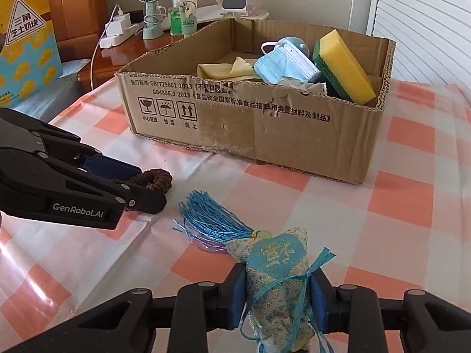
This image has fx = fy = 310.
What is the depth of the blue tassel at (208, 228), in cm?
24.2
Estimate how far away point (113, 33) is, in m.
0.700
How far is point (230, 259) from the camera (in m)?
0.214
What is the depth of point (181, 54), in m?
0.347
